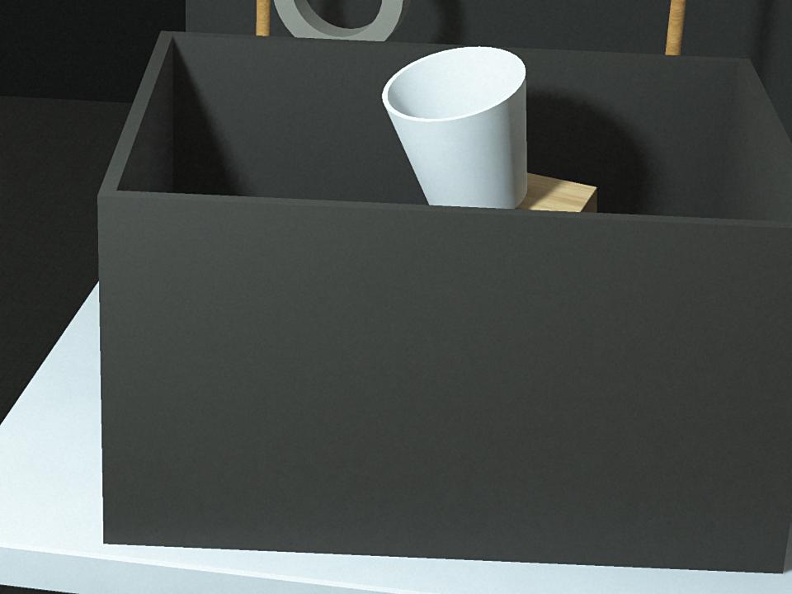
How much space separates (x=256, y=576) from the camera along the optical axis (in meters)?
1.15

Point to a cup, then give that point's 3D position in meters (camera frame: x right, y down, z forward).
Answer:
(470, 142), at (0.045, -0.093, 1.200)

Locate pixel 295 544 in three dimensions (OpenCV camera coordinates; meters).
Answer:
(-0.059, 0.145, 1.168)

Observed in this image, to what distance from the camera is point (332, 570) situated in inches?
45.47

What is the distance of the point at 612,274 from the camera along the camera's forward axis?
43.09 inches

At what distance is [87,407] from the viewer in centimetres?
132.1

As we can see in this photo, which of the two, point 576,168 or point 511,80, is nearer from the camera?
point 511,80

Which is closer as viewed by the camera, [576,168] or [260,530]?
[260,530]

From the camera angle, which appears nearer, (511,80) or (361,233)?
(361,233)

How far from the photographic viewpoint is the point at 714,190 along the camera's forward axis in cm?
138.6

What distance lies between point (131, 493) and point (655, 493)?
303 mm

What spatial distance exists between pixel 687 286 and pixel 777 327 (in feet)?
0.19

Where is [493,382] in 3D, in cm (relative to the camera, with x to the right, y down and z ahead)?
(5.5, 4.8, 112.3)

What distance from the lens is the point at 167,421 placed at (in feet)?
3.72

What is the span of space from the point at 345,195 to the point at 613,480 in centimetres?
33.9

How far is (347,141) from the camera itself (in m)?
1.37

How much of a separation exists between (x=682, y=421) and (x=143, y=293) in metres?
0.31

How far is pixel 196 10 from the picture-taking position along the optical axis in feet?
5.73
